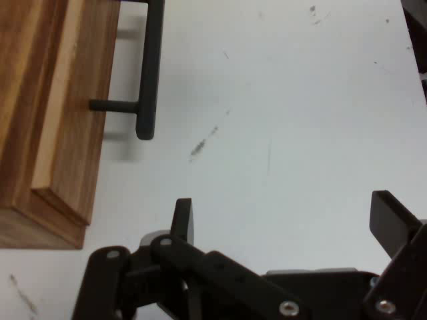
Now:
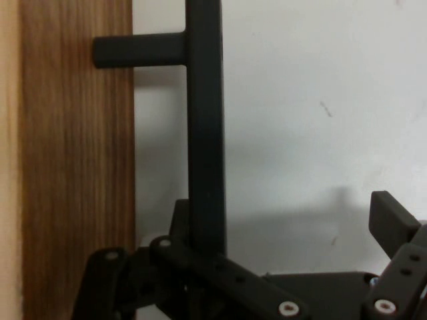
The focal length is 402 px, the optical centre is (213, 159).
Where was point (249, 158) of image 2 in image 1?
[185, 73]
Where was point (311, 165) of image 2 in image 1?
[216, 78]
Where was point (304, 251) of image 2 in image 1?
[210, 116]
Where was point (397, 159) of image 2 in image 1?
[257, 77]
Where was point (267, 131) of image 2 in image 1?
[195, 62]
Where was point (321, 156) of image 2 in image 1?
[221, 74]
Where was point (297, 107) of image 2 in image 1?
[211, 53]
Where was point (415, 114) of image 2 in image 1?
[265, 60]
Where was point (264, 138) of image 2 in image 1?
[194, 65]
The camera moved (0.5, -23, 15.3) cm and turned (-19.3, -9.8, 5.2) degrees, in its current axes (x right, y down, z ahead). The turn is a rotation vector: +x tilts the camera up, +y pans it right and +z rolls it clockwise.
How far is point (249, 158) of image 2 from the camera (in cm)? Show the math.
In image 1: (185, 73)
Lens distortion: small
Corrected for the turn = (185, 73) rotated by (19.3, 9.8, -5.2) degrees = (240, -86)
Parallax in y = -86 − 158 = -244 px
Pixels from centre = -86 − 159 = -245 px
Depth = (focal length × move down − pixels from centre × move ahead) / parallax = (402 × (-23) − (-245) × 15.3) / (-244) = (-9246 − (-3748.5)) / (-244) = -5497.5 / (-244) = 22.5 cm
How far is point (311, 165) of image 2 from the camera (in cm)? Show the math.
In image 1: (216, 78)
Lens distortion: small
Corrected for the turn = (216, 78) rotated by (19.3, 9.8, -5.2) degrees = (276, -86)
Parallax in y = -86 − 165 = -251 px
Pixels from centre = -86 − 159 = -245 px
Depth = (focal length × move down − pixels from centre × move ahead) / parallax = (402 × (-23) − (-245) × 15.3) / (-251) = (-9246 − (-3748.5)) / (-251) = -5497.5 / (-251) = 21.9 cm
